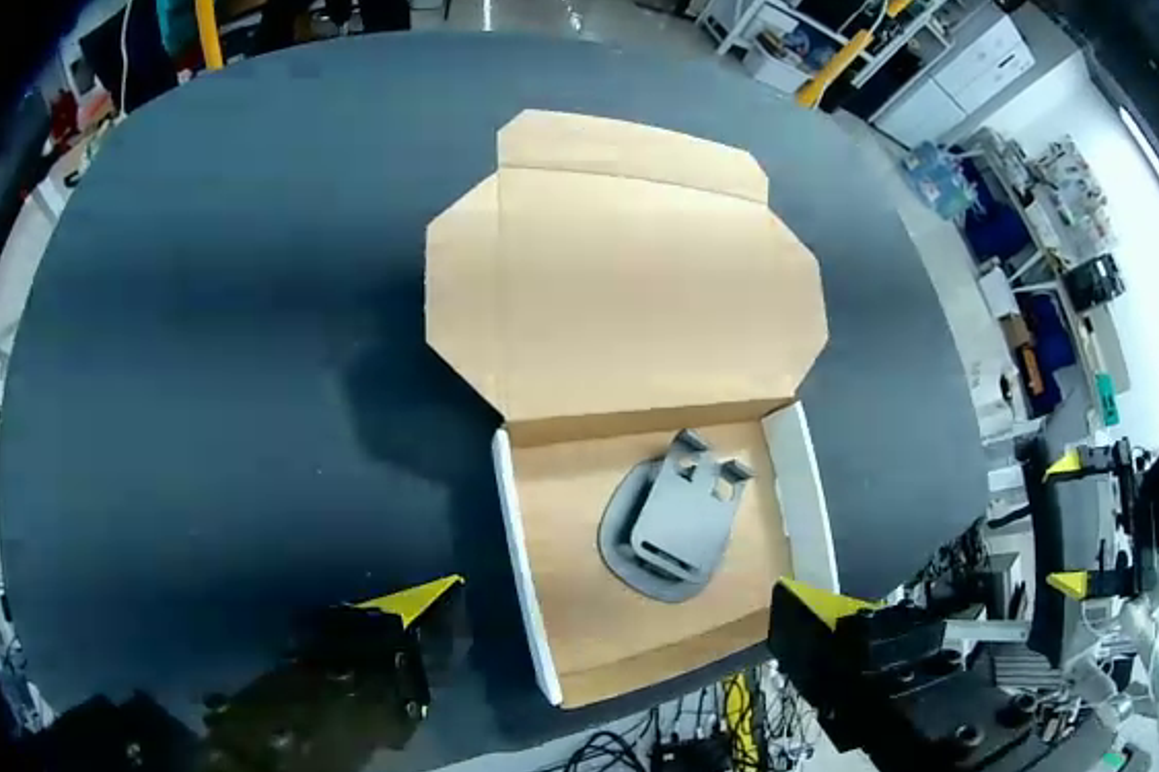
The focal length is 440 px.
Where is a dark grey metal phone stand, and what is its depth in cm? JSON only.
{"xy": [665, 528], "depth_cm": 24.1}
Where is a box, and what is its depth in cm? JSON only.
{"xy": [624, 297], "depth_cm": 22.5}
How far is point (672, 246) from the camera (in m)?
0.235
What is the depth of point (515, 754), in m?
0.723
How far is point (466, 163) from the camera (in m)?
0.279
